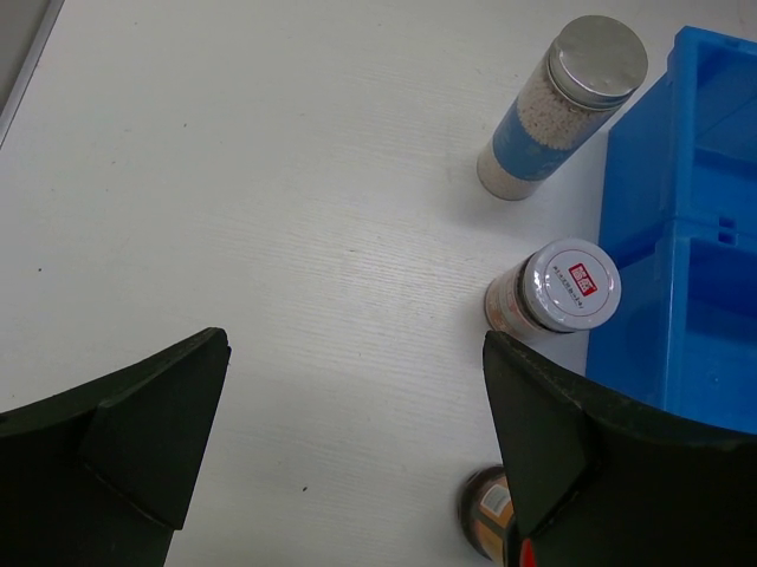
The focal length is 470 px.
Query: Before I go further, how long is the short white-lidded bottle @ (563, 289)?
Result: 10.2 centimeters
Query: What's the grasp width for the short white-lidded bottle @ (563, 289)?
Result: 5.6 centimeters
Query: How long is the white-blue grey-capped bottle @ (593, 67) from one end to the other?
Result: 15.2 centimeters
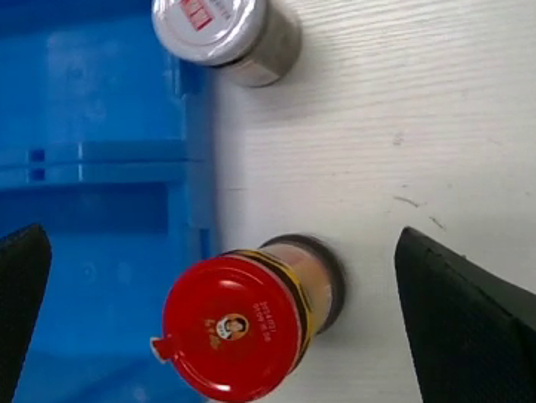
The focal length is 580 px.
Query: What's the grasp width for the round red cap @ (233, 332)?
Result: 6.4 centimeters
